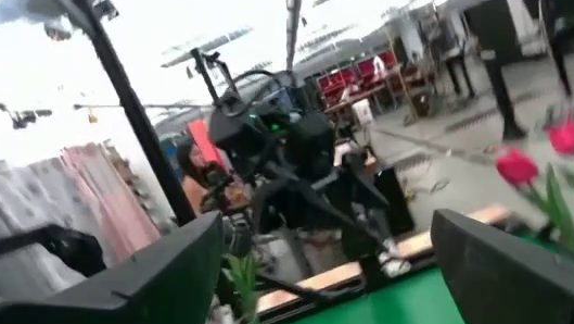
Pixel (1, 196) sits 267 cm from the camera.
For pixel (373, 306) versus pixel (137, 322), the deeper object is pixel (373, 306).
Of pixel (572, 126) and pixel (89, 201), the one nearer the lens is pixel (572, 126).
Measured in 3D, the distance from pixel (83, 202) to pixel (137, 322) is 388 cm.
